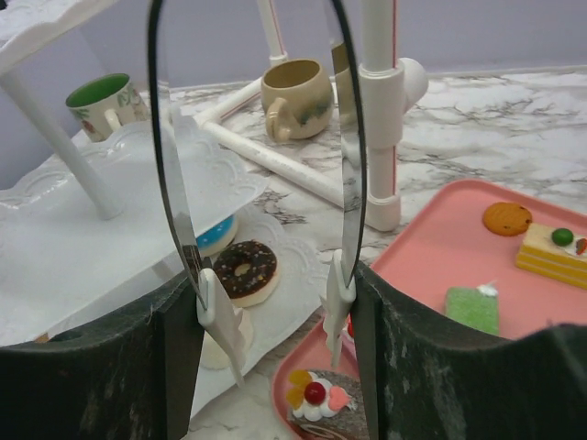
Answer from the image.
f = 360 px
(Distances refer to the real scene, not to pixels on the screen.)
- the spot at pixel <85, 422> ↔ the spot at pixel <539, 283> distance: 13.4 inches
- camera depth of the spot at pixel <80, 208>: 11.4 inches
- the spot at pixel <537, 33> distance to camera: 19.9 inches
